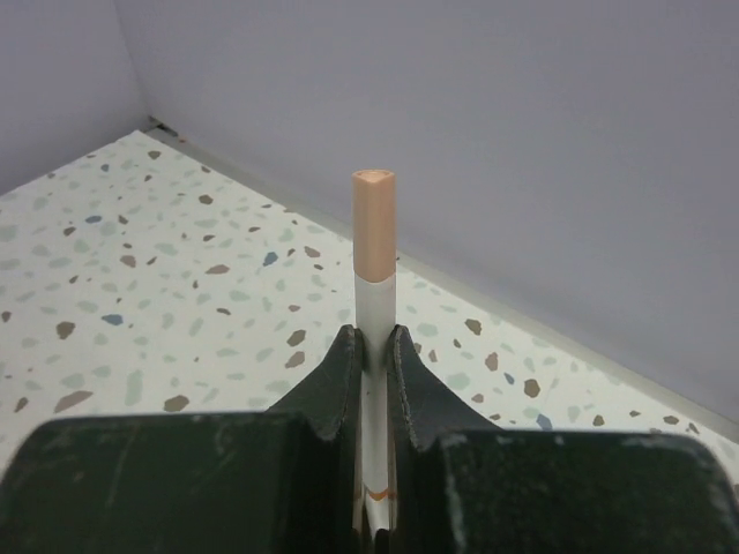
Question: How much distance separates the camera from pixel (281, 30)?
Answer: 433 mm

Question: Checking: how far is pixel (293, 266) from my camera right now?
Answer: 471 mm

Question: Q: distance between pixel (575, 364) and pixel (379, 458)?
Answer: 332 mm

Question: Report the depth value at pixel (274, 327).
Answer: 419 mm

Question: which one is more distant pixel (379, 458) or pixel (565, 381)
Answer: pixel (565, 381)

Question: How far does the camera sit from pixel (644, 225)?
Answer: 358 mm

Question: how far is it pixel (281, 30) to pixel (644, 225)
Answer: 371 mm

Question: Checking: how far is pixel (575, 364) from my camera right now?
Answer: 424 mm

